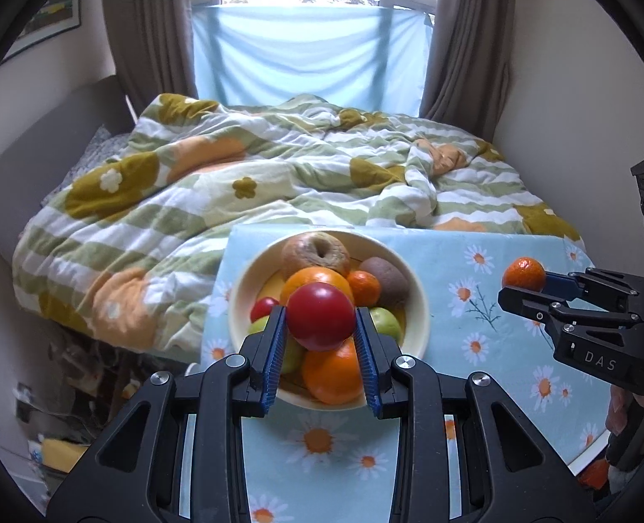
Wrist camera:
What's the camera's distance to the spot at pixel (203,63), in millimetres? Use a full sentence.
From the lens, the spot at pixel (203,63) is about 988 mm away.
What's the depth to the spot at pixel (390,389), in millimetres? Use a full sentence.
The z-distance from the camera to the spot at pixel (390,389) is 69 mm.
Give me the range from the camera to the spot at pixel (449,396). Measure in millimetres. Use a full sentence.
The spot at pixel (449,396) is at a depth of 63 mm.
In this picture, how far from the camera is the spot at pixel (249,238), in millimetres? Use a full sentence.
The depth of the spot at pixel (249,238) is 340 mm.
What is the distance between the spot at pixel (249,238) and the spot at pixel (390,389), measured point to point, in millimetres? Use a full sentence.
The straight-line distance between the spot at pixel (249,238) and the spot at pixel (390,389) is 304 mm.
